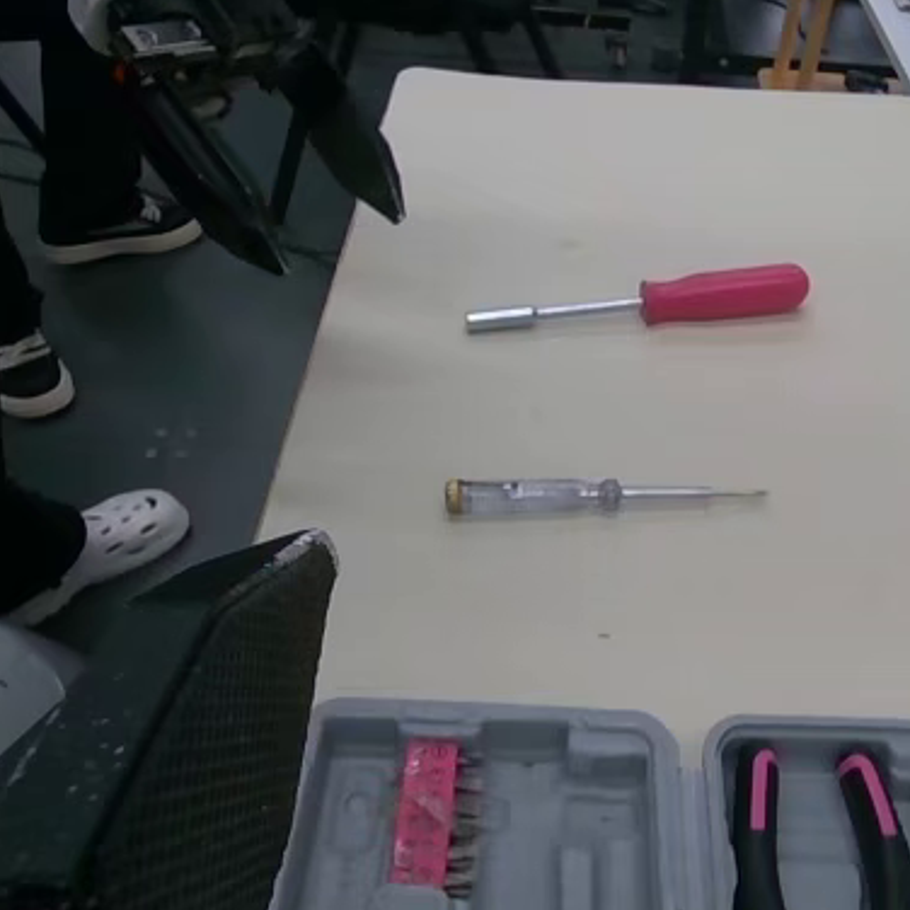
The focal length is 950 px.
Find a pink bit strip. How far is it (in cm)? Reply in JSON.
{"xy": [429, 780], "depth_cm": 28.8}
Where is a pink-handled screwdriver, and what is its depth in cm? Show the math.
Pixel: (751, 291)
Opposite edges: (467, 325), (806, 286)
Apparent size = √((806 - 467)² + (325 - 286)²) = 341 px
True size ≈ 17.0 cm
Distance = focal length × true size / apparent size = 950 × 17.0 / 341 = 47.4 cm
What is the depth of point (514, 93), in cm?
65.0
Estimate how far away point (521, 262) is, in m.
0.504
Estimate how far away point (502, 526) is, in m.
0.377
